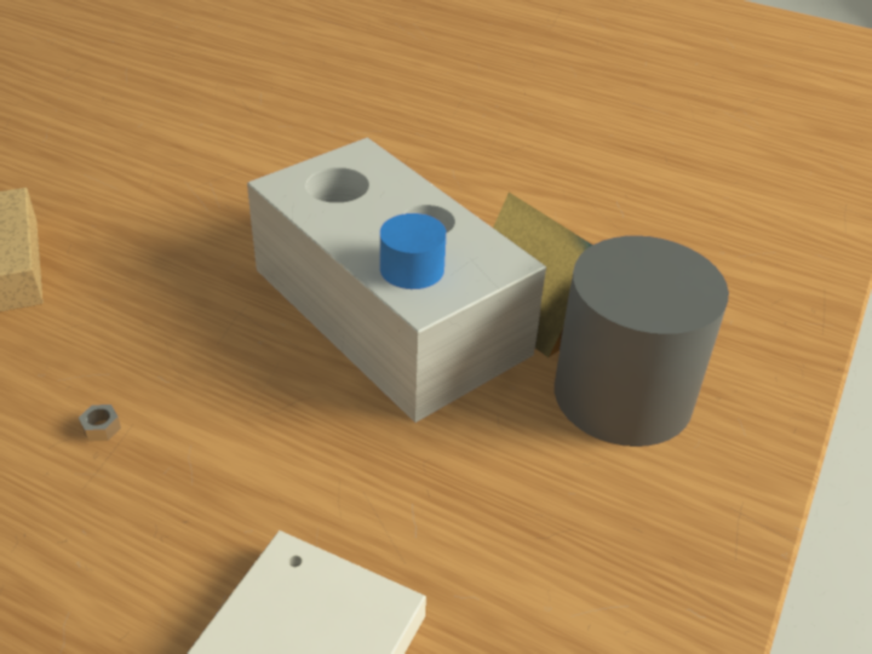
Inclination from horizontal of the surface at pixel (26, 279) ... 90°
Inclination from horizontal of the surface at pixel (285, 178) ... 0°
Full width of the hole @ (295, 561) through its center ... 0.5 cm
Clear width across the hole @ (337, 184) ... 2.8 cm
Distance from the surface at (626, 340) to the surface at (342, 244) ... 12.0 cm
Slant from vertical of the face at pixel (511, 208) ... 27°
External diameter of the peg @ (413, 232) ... 2.5 cm
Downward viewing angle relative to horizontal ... 42°
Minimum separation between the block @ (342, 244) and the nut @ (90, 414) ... 9.2 cm
